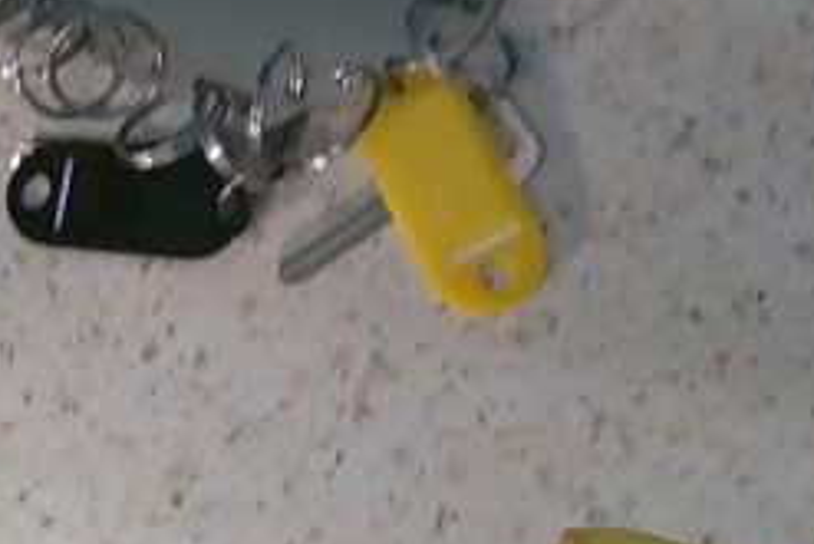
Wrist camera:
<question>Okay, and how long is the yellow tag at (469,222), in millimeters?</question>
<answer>44 millimetres</answer>
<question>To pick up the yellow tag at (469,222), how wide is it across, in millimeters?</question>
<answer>23 millimetres</answer>
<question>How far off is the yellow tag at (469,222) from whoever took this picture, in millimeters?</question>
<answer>229 millimetres</answer>
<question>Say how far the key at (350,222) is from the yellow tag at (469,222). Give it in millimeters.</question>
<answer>23 millimetres</answer>
